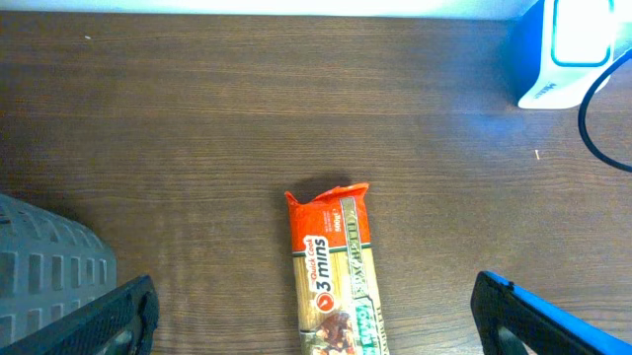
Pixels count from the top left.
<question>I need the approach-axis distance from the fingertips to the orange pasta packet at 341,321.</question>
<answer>About 5.8 in, forward only.</answer>
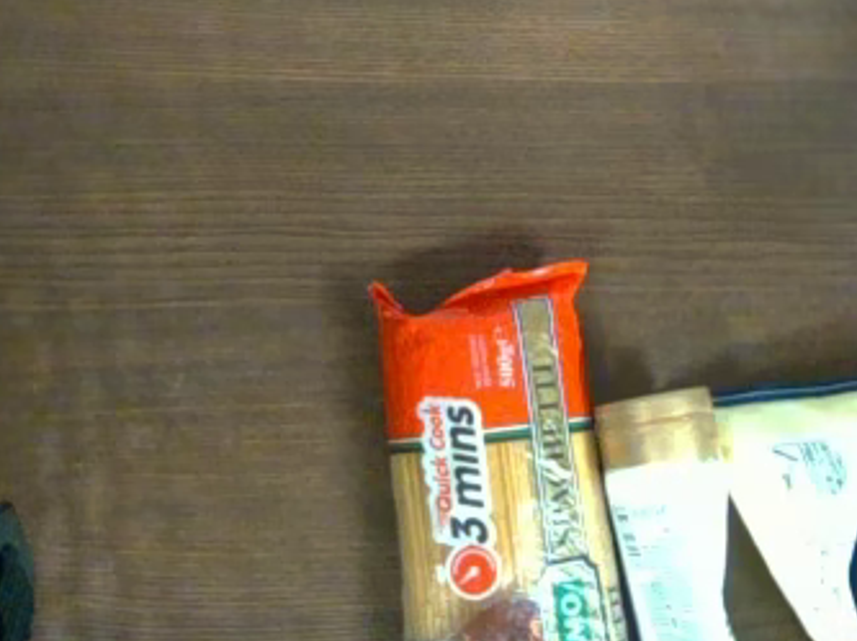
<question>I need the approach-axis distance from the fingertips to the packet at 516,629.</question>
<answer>About 5.7 in, forward only.</answer>
